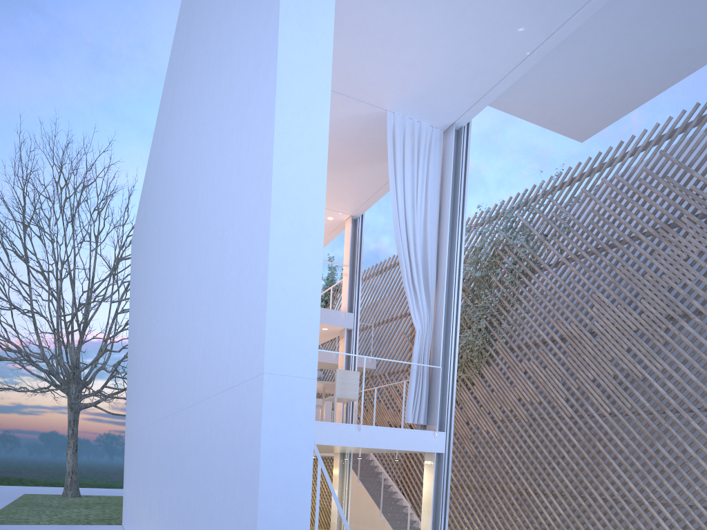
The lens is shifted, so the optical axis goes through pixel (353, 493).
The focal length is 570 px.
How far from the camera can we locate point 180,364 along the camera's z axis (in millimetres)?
3640

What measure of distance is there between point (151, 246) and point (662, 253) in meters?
4.70

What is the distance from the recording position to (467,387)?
686 centimetres

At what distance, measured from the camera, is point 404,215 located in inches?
171

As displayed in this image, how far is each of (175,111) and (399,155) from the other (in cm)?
169

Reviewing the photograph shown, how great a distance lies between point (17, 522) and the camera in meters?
8.50

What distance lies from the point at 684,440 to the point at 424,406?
216 cm

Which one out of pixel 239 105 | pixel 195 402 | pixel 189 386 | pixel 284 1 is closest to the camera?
pixel 284 1

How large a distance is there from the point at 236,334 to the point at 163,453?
89.4 inches

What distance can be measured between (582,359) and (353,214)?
9.15 feet

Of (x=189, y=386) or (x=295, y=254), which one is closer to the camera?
(x=295, y=254)

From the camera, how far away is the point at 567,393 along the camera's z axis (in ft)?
18.1

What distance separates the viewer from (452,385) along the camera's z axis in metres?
4.48

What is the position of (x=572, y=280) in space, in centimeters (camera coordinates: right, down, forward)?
(212, -206, 550)

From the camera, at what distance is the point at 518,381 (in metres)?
6.05

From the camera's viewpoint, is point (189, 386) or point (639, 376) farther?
point (639, 376)

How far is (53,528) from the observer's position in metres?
8.11

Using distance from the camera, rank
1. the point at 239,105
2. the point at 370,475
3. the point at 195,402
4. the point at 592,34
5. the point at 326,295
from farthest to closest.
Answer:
the point at 326,295 → the point at 370,475 → the point at 592,34 → the point at 195,402 → the point at 239,105

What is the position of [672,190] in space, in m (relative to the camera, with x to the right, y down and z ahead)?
(2.63, -2.50, 4.69)

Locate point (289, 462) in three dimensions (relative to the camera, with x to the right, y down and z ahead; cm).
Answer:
(-22, -11, 196)

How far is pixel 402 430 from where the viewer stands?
4294 mm

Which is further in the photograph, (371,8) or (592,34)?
(592,34)

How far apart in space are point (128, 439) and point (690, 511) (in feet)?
22.9
